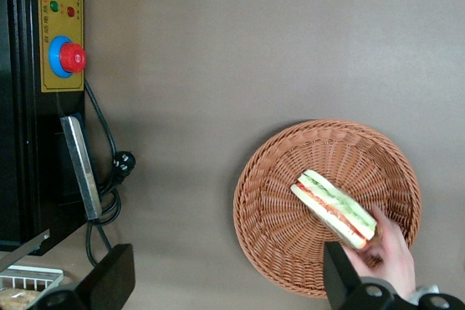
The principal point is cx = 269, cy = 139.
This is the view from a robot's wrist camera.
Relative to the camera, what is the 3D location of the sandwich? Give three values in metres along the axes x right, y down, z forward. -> (0.096, 0.102, 0.479)
